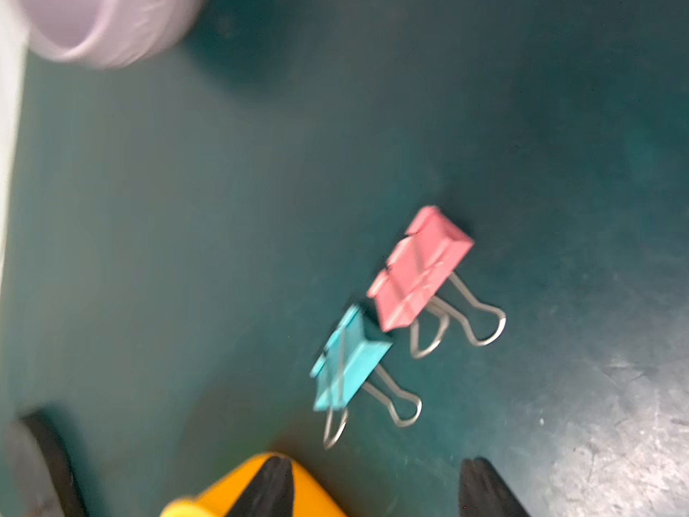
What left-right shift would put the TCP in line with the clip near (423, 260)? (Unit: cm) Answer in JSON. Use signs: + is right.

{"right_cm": 2.7}

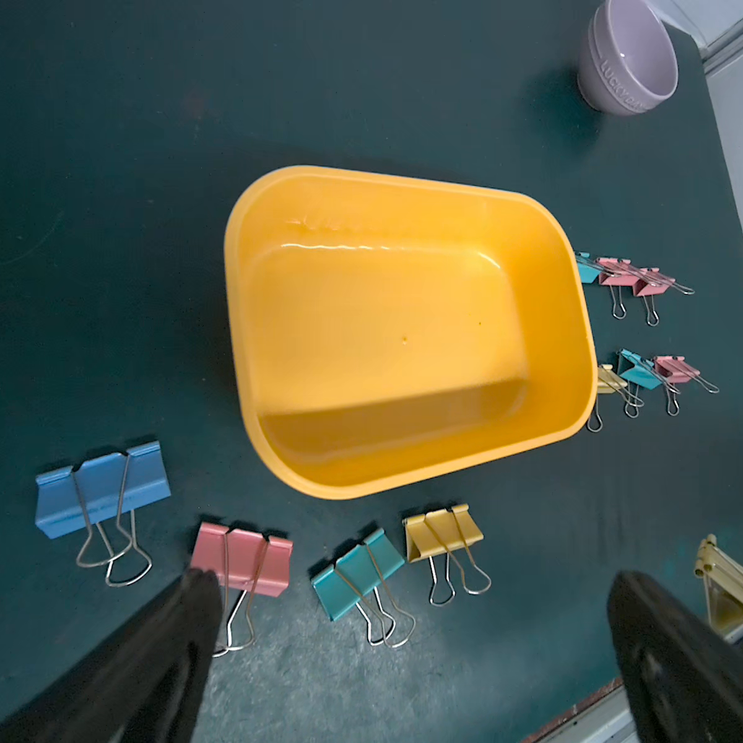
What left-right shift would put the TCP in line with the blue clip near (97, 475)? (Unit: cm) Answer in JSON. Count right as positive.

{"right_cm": -15.4}

